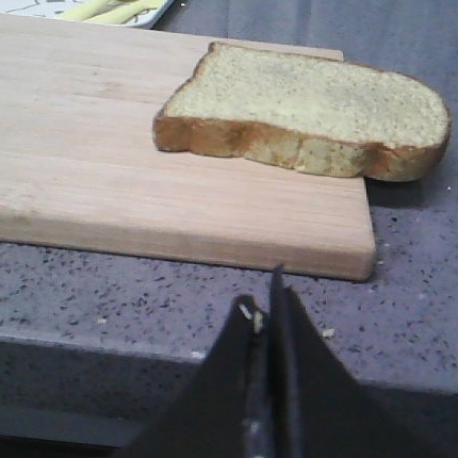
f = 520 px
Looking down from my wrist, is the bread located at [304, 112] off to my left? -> No
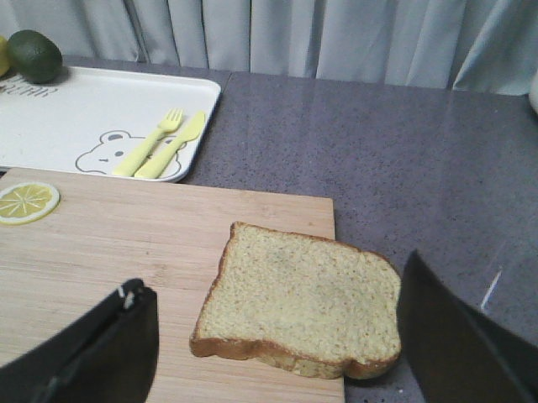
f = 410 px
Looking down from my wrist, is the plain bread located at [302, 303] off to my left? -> No
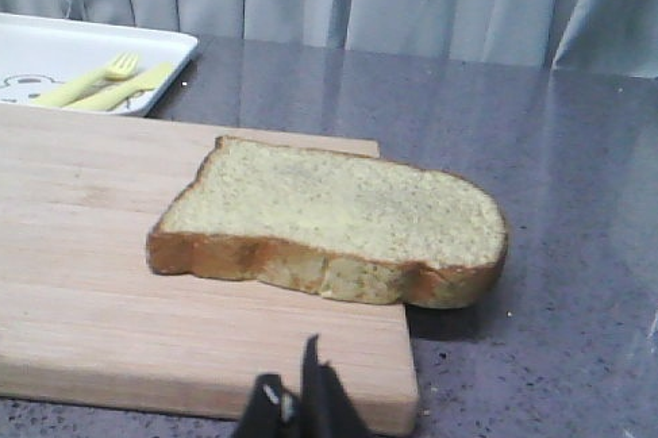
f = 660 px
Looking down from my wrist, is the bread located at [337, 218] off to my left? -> No
